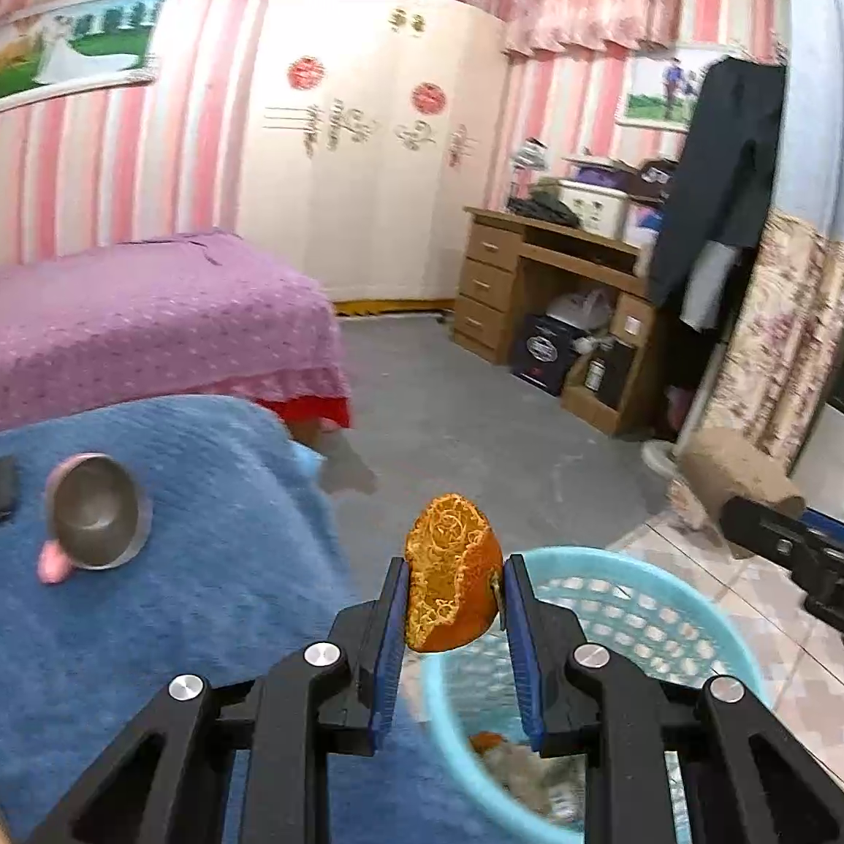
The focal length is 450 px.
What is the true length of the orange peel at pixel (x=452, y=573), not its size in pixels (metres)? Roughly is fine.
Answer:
0.04 metres
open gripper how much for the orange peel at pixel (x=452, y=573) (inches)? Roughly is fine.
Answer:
1 inch
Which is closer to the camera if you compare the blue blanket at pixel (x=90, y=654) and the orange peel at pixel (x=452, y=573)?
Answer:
the orange peel
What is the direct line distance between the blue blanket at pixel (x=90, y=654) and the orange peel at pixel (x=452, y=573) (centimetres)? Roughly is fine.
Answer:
25 centimetres
